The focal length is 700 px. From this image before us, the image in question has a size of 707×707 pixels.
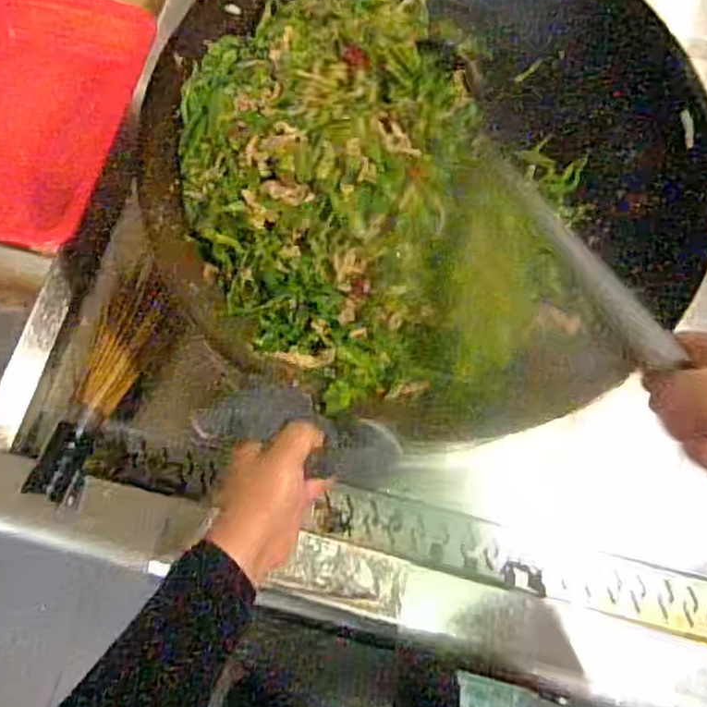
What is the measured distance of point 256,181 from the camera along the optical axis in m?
0.652

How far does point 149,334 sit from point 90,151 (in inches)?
14.94

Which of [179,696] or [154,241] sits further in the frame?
[154,241]

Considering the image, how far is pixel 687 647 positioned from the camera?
0.761m

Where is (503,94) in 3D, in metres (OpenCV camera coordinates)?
(0.170, -0.300, 0.773)

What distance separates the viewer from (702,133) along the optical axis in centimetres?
65.6

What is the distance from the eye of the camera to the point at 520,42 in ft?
2.447

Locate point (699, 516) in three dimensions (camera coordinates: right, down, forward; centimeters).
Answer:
(37.5, 16.9, 80.6)

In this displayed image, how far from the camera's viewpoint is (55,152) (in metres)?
0.948

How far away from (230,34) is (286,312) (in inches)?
12.10

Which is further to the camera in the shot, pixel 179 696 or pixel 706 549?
pixel 706 549

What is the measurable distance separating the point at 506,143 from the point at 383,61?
0.207 m

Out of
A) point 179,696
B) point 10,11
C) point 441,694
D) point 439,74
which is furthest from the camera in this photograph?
point 10,11

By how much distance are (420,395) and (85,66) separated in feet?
2.201

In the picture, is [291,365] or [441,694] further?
[441,694]

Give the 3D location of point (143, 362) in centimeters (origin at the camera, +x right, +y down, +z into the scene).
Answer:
(-23.0, 0.5, 76.2)

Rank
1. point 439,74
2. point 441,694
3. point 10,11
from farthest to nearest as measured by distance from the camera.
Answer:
point 10,11 > point 441,694 > point 439,74

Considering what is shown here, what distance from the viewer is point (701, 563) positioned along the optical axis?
0.794 m

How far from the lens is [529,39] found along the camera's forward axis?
0.741m

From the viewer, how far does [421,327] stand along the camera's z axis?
0.671m

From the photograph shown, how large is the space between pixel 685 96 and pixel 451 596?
0.554 m

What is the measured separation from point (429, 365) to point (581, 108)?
1.087ft

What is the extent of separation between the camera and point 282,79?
2.139 feet
